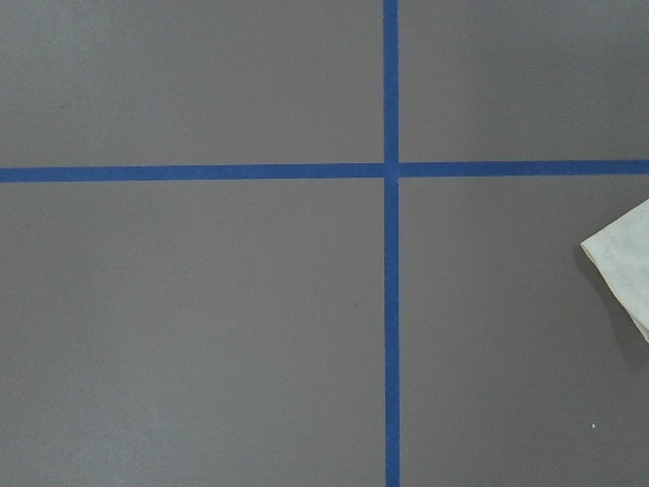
[INFO] camera-to-point at x=420, y=122 distance: 0.319 metres
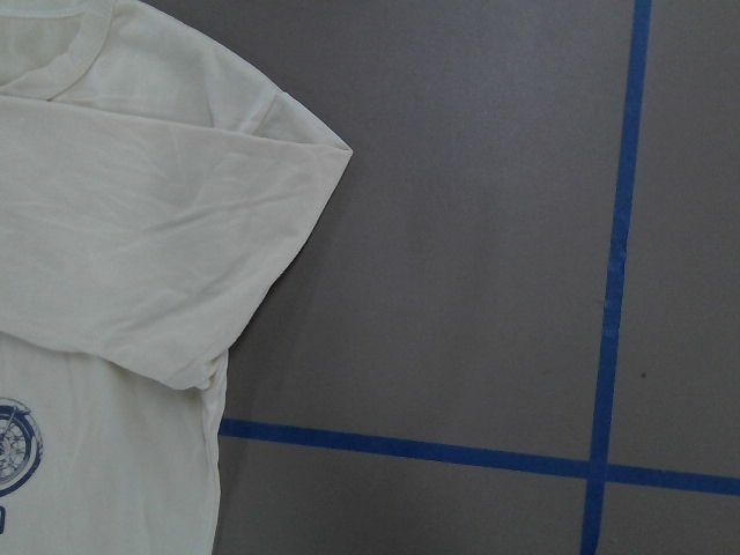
[INFO] camera-to-point at x=642, y=164 distance: 0.313 metres
